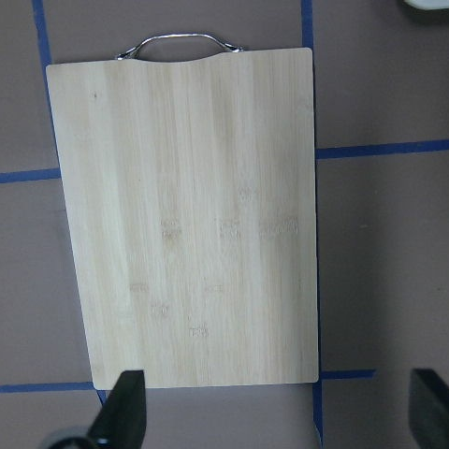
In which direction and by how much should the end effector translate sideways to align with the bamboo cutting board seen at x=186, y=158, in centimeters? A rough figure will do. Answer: 6 to the left
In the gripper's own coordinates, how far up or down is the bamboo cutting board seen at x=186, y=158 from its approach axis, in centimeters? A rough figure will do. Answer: 9 up
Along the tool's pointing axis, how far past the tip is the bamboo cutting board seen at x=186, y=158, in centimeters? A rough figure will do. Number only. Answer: 25
